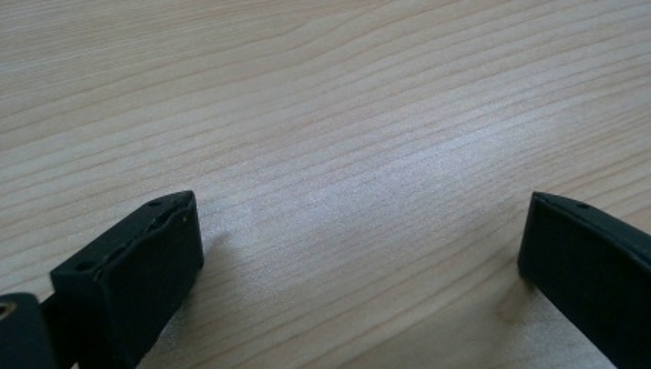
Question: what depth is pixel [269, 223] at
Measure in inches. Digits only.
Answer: 4.1

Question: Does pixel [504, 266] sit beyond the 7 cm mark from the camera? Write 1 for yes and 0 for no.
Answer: 1

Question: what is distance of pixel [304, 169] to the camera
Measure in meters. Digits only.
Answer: 0.111

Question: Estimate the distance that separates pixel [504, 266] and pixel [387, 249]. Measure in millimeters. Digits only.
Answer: 34

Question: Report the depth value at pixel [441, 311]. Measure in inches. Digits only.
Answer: 3.6

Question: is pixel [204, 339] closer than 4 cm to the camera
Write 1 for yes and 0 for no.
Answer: 0

